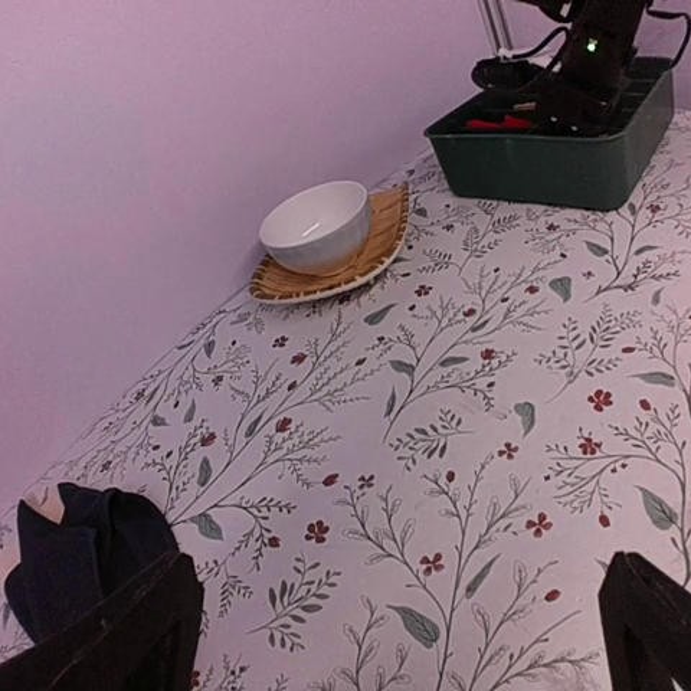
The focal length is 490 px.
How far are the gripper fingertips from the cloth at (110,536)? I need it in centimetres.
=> 33.7cm from the fingertips.
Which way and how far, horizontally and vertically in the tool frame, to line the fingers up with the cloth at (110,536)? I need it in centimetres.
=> Move 22.8cm to the left and 19.0cm down.
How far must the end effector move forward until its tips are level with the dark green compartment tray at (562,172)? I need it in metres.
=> It's 0.398m.
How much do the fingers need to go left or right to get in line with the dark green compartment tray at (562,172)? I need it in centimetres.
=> 15.4cm to the right or so.
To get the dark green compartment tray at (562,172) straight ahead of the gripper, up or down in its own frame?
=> Move up.
